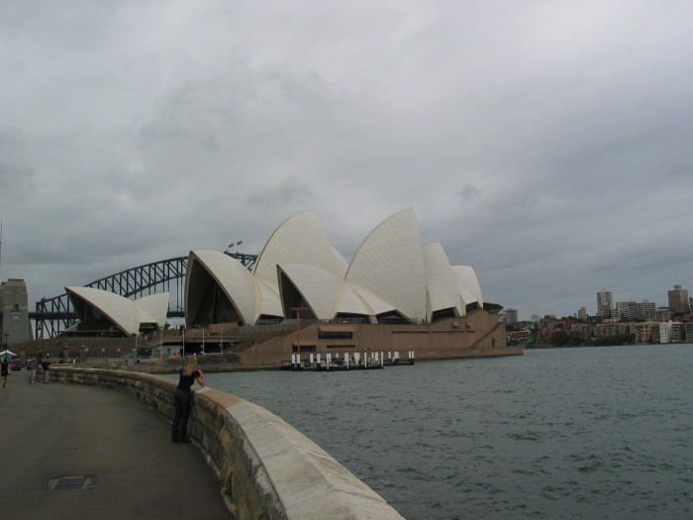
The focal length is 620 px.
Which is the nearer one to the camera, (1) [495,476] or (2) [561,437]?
(1) [495,476]

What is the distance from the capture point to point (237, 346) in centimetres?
7106

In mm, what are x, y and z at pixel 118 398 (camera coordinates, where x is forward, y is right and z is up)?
(15867, -5860, -3559)

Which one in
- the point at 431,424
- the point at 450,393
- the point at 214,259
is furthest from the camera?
the point at 214,259

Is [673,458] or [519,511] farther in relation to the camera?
[673,458]

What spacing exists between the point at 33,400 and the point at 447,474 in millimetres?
11095

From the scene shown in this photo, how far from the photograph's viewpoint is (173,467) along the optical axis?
6.95m

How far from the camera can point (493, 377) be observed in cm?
4669

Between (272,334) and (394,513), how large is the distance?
7053cm

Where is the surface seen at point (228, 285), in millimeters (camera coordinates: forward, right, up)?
(77062, -14755, -3210)

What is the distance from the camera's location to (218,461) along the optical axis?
6660mm

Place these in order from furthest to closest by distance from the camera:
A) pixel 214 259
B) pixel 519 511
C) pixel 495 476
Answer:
pixel 214 259, pixel 495 476, pixel 519 511

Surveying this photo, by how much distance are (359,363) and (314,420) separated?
4842 cm

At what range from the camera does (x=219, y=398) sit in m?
7.79

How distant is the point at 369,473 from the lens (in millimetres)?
13266

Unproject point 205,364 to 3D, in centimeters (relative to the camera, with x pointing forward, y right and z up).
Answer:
(6319, -1443, -1063)

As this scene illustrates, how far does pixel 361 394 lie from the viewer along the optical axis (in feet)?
111

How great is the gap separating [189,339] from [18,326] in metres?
22.7

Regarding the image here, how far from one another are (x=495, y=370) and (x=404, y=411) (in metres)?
35.0

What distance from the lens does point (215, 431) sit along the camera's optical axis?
23.0 ft

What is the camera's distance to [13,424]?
1113 cm

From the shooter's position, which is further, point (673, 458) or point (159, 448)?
point (673, 458)

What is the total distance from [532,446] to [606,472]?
304 cm
